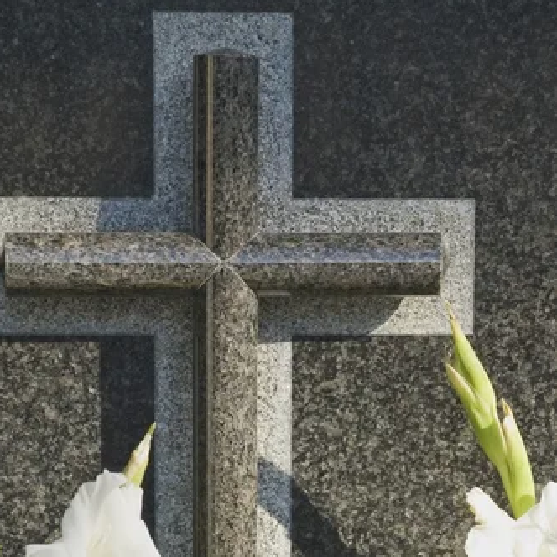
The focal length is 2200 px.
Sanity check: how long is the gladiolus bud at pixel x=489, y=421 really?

Around 0.13 metres long.

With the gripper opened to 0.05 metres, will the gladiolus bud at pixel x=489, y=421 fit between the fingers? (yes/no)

yes

